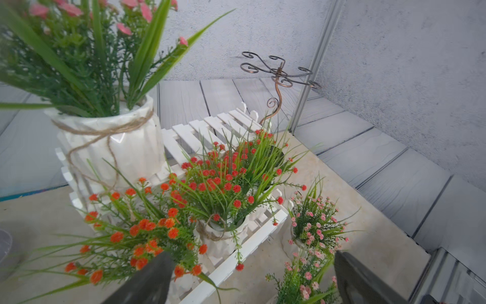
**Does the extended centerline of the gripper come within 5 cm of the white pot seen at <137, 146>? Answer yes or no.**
No.

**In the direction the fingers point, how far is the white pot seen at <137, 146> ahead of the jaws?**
Roughly 10.3 cm.

